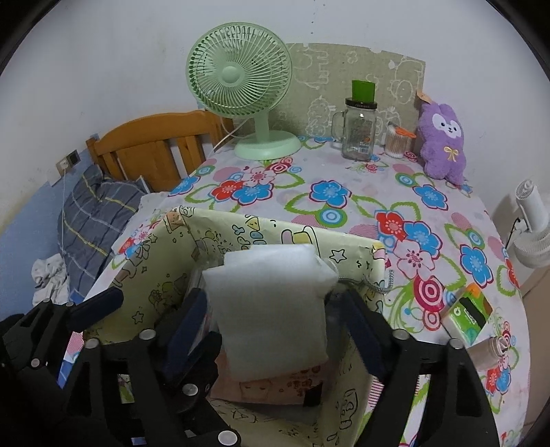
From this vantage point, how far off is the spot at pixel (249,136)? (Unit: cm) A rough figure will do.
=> It's roughly 54 centimeters from the lens.
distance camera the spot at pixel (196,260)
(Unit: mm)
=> 223 millimeters, roughly.
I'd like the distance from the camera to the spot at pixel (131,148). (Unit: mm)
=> Roughly 740 millimeters.
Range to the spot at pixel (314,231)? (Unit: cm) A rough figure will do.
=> About 16 centimeters.
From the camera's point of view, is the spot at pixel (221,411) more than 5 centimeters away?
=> Yes.
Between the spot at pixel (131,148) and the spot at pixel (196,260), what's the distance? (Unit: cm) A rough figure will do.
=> Approximately 87 centimeters.
